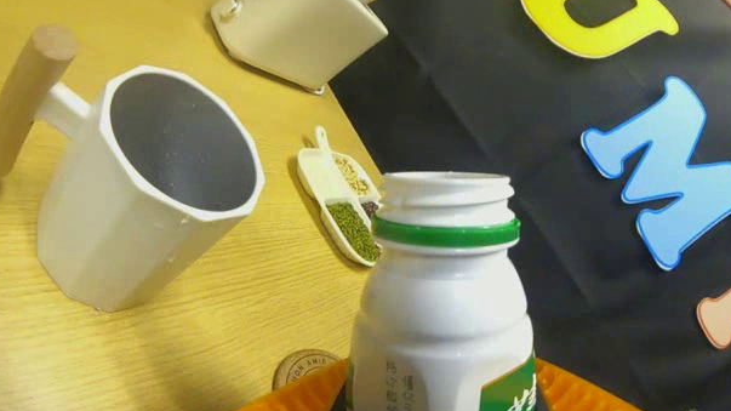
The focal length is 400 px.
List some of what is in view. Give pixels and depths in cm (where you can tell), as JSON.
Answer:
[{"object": "white faceted cup", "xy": [144, 192], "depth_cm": 11.0}, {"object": "black cloth wall", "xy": [508, 119], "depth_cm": 70.3}, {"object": "white bottle", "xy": [443, 337], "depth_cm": 9.0}, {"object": "small round brown coaster", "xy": [303, 365]}, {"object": "cream box-shaped appliance", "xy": [298, 15], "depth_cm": 41.8}, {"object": "small white dish", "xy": [338, 198], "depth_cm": 43.8}]

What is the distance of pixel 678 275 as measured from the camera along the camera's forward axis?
1.909 ft

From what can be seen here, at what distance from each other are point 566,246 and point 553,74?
1.269 feet

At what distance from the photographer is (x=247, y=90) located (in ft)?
1.52

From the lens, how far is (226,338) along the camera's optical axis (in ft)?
0.70

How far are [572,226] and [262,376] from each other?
0.64 metres

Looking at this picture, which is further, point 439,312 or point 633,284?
point 633,284

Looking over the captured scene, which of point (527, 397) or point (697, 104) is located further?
point (697, 104)

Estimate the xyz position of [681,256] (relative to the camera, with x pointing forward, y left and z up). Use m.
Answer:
(0.580, -0.597, -0.115)

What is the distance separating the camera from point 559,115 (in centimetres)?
66.8

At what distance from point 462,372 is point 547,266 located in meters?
0.67

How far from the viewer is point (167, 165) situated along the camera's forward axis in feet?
0.57

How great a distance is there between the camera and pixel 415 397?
0.09m

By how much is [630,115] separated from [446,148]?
0.37 meters

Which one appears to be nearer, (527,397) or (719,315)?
(527,397)

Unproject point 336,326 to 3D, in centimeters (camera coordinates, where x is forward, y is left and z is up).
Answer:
(30.2, 2.6, -10.9)

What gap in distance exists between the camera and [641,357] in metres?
0.60

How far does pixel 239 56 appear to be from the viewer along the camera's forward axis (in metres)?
0.44
